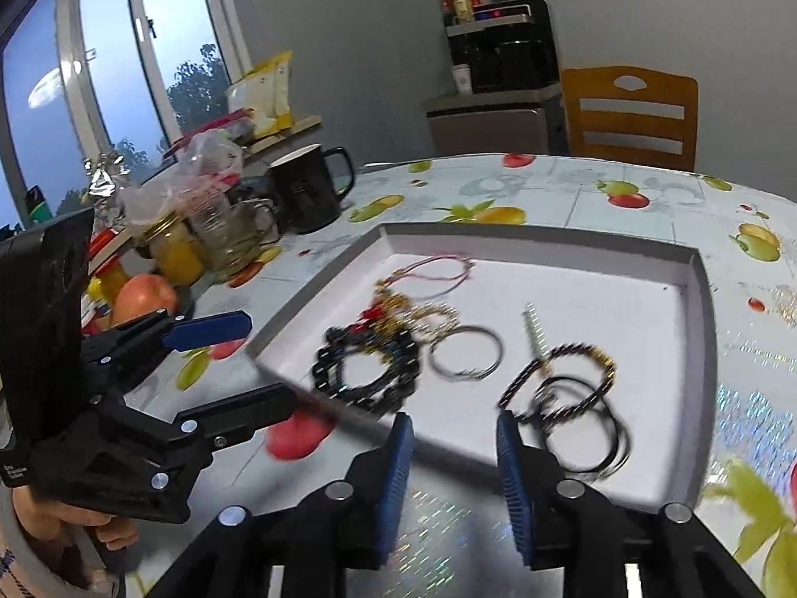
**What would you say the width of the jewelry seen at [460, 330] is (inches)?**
2.0 in

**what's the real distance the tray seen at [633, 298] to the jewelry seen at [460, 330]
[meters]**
0.130 m

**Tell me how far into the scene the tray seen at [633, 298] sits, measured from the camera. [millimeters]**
236 mm

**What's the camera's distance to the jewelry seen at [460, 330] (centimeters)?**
25.2 cm

